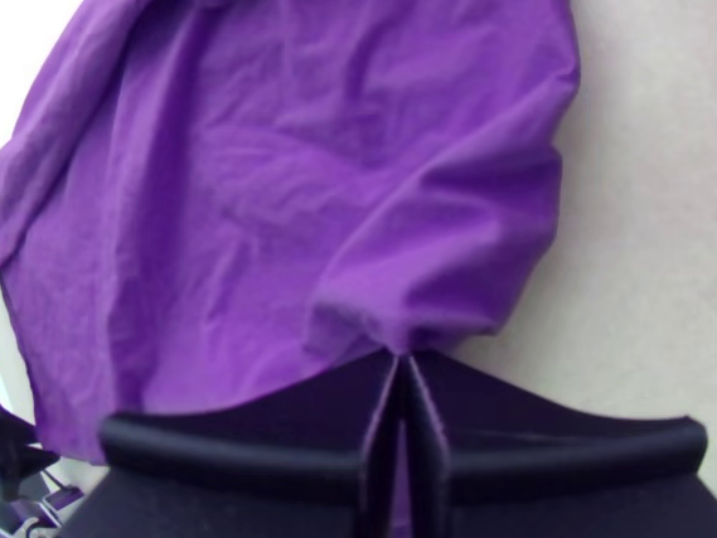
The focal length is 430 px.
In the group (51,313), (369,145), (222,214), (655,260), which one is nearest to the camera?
(655,260)

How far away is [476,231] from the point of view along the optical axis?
0.346 ft

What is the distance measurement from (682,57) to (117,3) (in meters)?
0.236

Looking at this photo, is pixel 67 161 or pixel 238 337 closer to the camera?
pixel 238 337

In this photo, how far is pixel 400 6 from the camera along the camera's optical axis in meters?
0.129

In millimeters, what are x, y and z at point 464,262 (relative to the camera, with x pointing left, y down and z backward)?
(-26, -1, -103)

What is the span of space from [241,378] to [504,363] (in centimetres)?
11.4

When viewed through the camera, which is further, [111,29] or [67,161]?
[67,161]

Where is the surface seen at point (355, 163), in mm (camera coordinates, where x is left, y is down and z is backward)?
(1, -37, -150)

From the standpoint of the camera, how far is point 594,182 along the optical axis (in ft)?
0.393

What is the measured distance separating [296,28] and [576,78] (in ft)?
0.334

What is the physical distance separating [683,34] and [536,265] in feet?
0.310

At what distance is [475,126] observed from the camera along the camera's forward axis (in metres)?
0.126

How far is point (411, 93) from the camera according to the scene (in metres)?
0.134

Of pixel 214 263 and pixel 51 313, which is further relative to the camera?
pixel 51 313

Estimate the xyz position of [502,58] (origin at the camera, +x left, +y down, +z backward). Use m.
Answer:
(-0.044, -0.066, -0.118)

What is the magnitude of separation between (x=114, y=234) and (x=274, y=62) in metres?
0.121

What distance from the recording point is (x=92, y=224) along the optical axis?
0.242 metres

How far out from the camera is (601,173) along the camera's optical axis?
11.8cm

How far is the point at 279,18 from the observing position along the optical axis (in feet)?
0.484

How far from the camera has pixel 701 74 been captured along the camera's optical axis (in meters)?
0.094

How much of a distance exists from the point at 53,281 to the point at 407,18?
322 millimetres

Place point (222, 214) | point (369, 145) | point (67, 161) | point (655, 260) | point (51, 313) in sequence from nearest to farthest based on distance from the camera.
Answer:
point (655, 260)
point (369, 145)
point (222, 214)
point (67, 161)
point (51, 313)
